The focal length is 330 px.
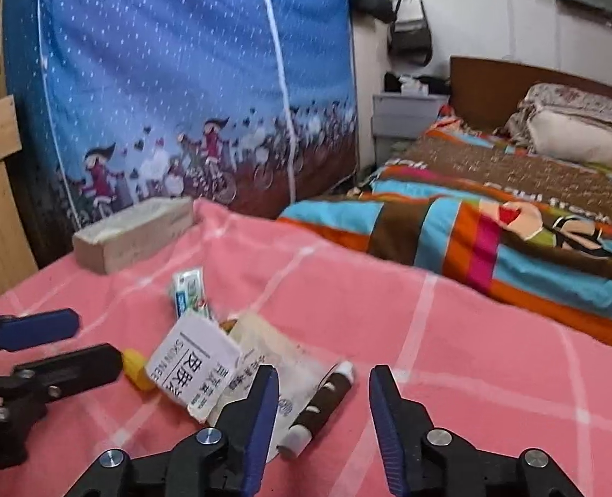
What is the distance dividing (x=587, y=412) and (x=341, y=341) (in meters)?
0.147

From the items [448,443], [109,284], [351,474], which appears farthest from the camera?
[109,284]

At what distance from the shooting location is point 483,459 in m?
0.062

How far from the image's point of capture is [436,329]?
0.592ft

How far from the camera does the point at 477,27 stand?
5.588 ft

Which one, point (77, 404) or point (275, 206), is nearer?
point (77, 404)

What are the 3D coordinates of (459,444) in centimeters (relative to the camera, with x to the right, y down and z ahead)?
(3.8, 4.7, 6.4)

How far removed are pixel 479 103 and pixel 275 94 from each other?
4.962 ft

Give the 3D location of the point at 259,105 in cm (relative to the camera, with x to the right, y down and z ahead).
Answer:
(-15.5, -47.2, 101.3)

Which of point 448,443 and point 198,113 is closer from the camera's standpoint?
point 448,443

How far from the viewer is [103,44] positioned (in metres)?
0.555

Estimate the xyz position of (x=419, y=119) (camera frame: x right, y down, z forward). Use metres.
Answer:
(0.669, -0.801, 1.823)

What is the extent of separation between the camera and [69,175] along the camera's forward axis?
602 millimetres

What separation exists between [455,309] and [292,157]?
1.106 meters

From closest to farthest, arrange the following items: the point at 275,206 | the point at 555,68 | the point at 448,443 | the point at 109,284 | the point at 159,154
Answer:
the point at 448,443 < the point at 109,284 < the point at 159,154 < the point at 275,206 < the point at 555,68

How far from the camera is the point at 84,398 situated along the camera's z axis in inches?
5.60

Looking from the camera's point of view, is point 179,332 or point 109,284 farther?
point 109,284

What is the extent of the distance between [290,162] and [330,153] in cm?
32.2

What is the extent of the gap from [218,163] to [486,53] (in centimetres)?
203.3

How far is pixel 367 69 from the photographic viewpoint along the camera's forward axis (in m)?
1.797

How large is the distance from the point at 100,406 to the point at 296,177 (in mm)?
1195

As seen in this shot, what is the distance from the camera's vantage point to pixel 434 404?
0.131m

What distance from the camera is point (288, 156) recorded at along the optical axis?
1201 millimetres
